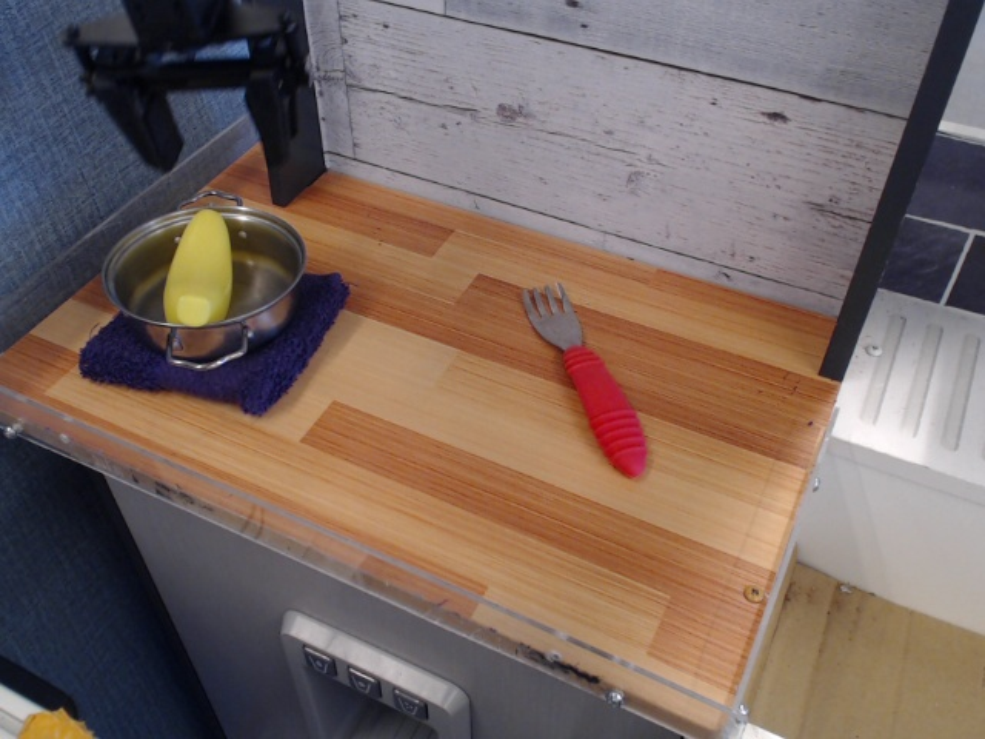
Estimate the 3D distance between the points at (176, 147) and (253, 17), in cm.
8.5
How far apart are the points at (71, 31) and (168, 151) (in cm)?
6.4
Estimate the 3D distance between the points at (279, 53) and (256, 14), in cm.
1.8
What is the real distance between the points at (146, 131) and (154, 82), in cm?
2.3
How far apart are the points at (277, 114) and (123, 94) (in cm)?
6.6
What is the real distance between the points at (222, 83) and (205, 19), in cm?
2.9
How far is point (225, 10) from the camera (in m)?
0.399
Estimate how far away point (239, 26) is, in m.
0.389
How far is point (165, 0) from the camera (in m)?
0.371
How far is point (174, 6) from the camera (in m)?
0.373
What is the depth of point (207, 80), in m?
0.406
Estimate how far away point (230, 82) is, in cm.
40.6
